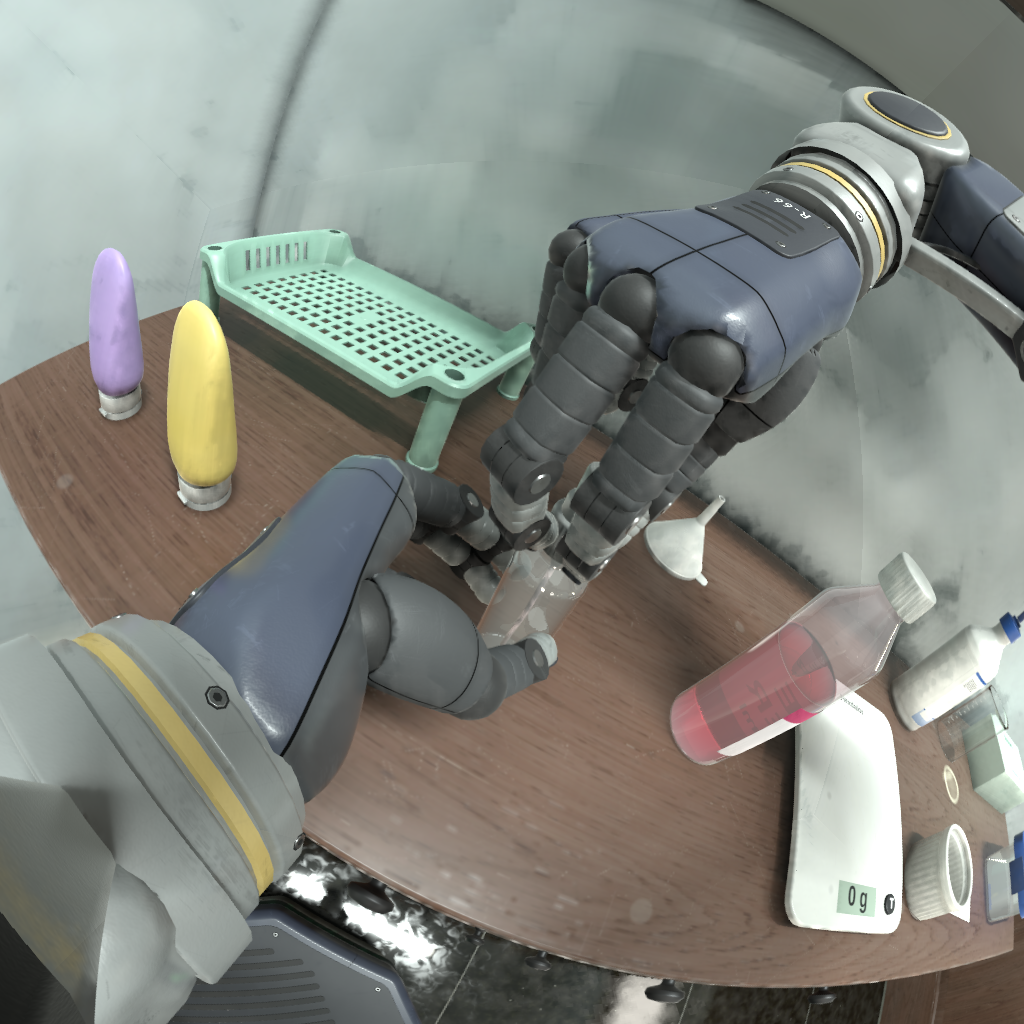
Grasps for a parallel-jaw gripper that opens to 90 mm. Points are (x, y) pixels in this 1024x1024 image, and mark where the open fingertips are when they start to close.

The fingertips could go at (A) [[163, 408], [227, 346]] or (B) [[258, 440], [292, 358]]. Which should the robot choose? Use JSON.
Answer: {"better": "A", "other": "misses"}

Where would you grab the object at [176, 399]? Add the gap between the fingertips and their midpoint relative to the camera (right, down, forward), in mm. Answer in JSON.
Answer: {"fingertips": [[161, 395], [232, 358]], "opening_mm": 42, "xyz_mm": [-137, -59, 155]}

